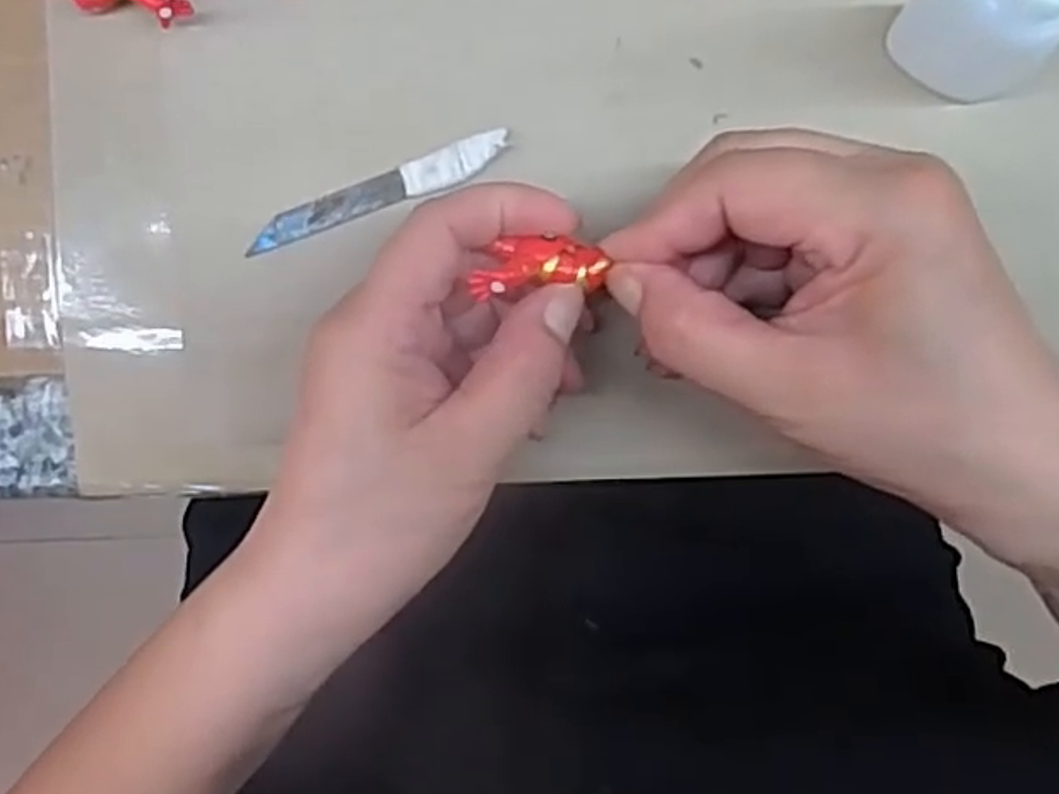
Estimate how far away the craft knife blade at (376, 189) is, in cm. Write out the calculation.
Endpoints: (246, 249), (509, 144)
Actual span ≈ 8.3 cm
Span in pixels = sqrt((509 - 246)^2 + (249 - 144)^2) = 283 px
Focal length ≈ 1010 px
Distance = focal length * actual span / span in pixels = 1010 * 8.3 / 283 = 29.6 cm
